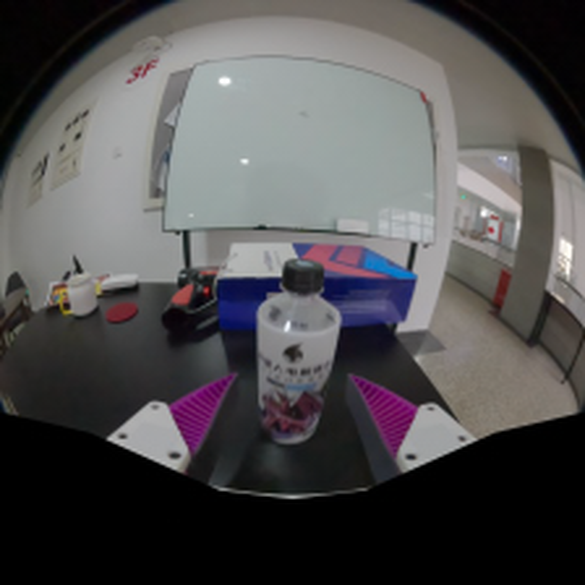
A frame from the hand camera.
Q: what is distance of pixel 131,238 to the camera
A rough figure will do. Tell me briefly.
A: Maybe 119 cm.
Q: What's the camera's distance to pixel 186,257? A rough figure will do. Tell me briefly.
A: Estimated at 99 cm.
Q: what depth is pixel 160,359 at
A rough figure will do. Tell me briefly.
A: Roughly 31 cm.
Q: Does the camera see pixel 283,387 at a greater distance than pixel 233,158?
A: No.
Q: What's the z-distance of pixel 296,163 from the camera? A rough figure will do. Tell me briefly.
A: I'd say 78 cm.
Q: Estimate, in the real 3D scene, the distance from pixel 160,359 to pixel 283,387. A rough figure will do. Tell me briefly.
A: About 25 cm apart.
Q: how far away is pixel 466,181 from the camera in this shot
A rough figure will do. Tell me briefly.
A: Approximately 303 cm.
